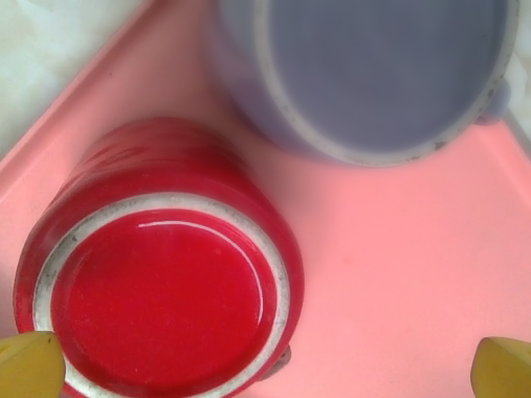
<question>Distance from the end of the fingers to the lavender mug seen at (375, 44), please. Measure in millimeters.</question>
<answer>80 mm</answer>
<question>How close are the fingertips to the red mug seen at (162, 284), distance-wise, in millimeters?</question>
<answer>36 mm</answer>
